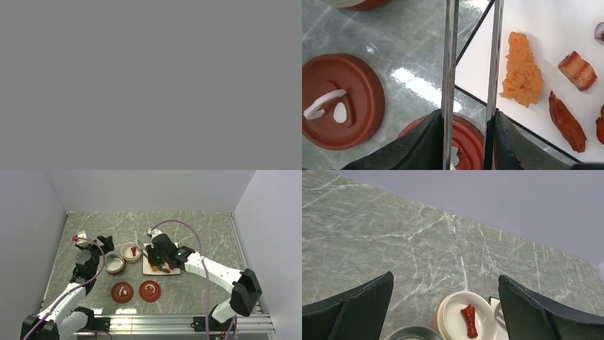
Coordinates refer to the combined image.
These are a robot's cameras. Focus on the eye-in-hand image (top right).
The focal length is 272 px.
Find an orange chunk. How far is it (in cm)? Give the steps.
Pixel: (521, 71)
Edges: (519, 102), (528, 41)
Apparent span = √((528 − 519)² + (102 − 41)²) = 62 px
True span ≈ 6.1 cm
Distance = focal length × true span / apparent span = 272 × 6.1 / 62 = 26.8 cm
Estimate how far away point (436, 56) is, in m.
0.308
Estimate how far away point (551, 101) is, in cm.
26.4
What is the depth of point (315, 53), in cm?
33.5
